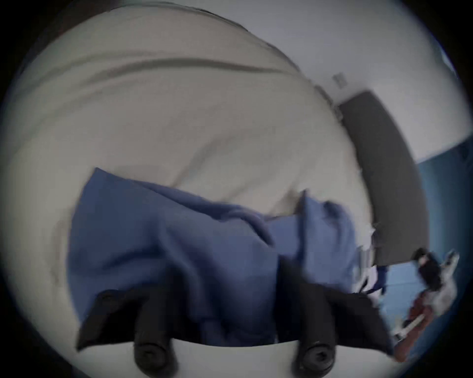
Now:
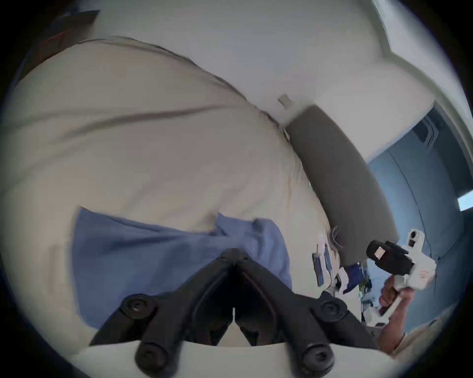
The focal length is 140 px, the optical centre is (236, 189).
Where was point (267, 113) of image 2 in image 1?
[321, 88]
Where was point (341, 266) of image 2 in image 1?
[374, 264]
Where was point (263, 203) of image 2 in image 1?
[337, 186]
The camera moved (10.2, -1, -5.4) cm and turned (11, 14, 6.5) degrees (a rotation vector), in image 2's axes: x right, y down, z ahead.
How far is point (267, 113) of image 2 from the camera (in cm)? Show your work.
Match in image 1: (321, 88)
Lens distortion: too large to triangulate
Estimated depth ≈ 129.1 cm
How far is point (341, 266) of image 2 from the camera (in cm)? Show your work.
Match in image 1: (374, 264)
Lens distortion: too large to triangulate
Estimated depth ≈ 70.8 cm
